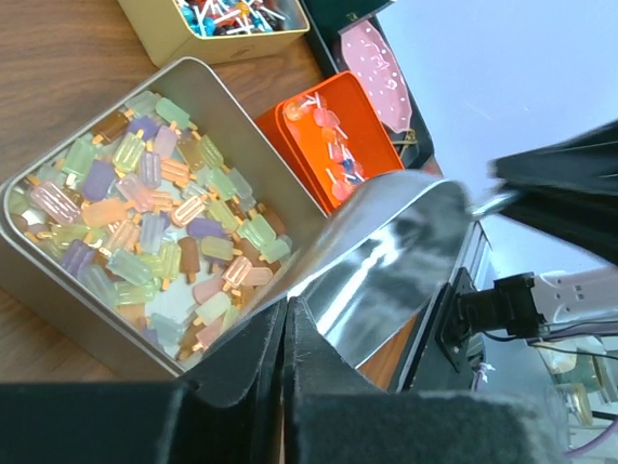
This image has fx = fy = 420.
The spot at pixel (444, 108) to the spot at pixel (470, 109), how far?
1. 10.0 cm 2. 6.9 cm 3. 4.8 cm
3

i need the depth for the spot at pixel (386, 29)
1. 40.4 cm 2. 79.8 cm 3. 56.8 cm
2

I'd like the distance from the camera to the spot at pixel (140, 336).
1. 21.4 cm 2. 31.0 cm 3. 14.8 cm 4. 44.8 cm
1

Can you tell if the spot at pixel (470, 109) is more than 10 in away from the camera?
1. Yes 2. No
1

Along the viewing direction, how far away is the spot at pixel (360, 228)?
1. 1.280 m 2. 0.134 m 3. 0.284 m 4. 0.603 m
2

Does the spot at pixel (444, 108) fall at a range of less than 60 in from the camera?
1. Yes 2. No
1

